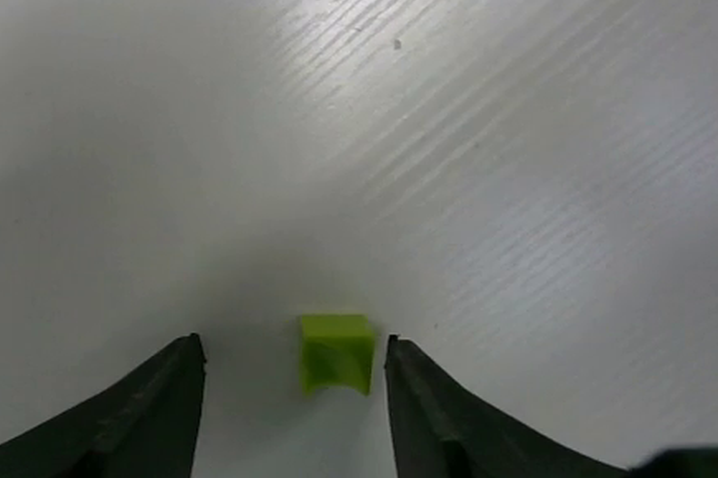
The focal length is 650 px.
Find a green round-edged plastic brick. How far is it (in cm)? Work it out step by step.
Pixel: (335, 340)
Opposite edges: (301, 355), (373, 355)
Size in pixels = 373 − 301 = 72 px
Real size ≈ 1.7 cm
Distance from the camera = focal length × real size ÷ size in pixels = 650 × 1.7 ÷ 72 = 15.3 cm
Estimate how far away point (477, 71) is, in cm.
14.1
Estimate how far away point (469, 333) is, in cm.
16.0
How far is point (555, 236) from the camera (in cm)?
15.5
